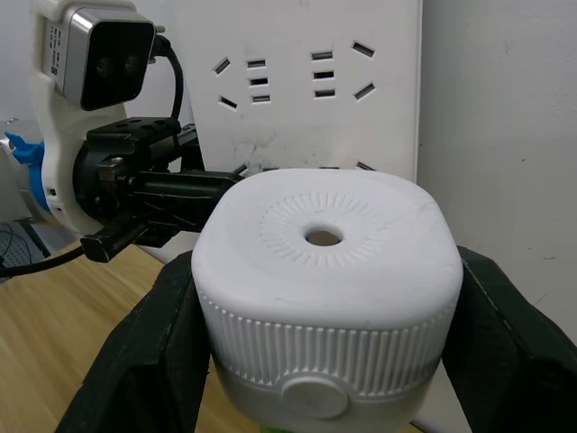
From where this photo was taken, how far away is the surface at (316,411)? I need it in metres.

0.072 m.

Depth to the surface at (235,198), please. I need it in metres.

0.094 m.

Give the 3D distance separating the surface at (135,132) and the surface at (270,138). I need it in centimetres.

6.2 cm.

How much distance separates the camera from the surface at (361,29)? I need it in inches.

4.7 in.

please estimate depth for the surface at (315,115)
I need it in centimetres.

13.8 cm.

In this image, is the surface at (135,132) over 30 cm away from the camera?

No.

